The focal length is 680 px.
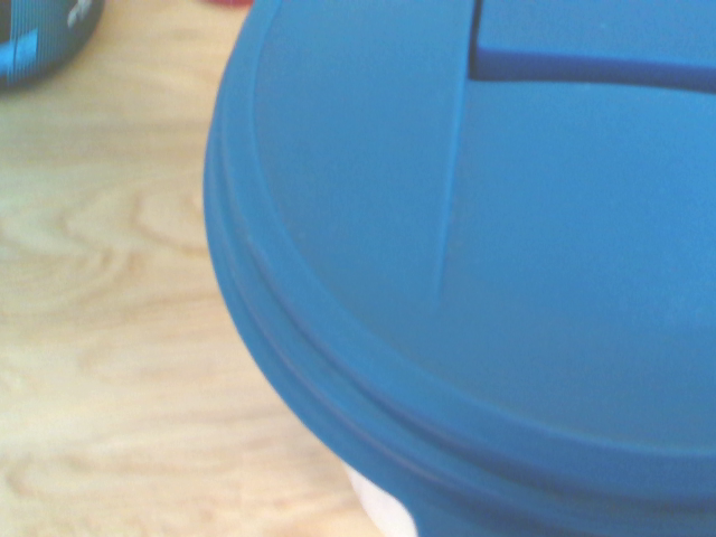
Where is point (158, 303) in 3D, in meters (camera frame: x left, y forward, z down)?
(0.101, 0.343, 0.021)

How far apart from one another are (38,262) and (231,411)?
12.9 centimetres

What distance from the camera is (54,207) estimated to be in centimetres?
36.5

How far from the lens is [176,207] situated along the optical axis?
36.6 cm

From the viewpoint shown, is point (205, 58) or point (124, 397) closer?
point (124, 397)

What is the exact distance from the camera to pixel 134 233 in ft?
1.18

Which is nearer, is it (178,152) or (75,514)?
(75,514)

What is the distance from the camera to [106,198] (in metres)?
0.37

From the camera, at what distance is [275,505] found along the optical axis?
304mm

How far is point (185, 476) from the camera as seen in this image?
1.015 ft

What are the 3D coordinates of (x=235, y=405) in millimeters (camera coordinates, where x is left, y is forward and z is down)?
(59, 322, 68)

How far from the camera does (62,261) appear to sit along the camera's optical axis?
352 millimetres

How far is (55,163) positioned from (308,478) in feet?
0.72

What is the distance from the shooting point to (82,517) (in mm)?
302

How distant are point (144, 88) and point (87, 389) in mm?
177

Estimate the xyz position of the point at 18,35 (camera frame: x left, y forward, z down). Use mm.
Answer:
(180, 362, -120)

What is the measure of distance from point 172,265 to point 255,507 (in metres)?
0.13

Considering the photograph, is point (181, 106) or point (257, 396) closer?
point (257, 396)

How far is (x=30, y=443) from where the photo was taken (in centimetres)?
31.5

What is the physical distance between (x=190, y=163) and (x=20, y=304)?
113 millimetres

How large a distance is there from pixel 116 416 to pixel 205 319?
0.198ft
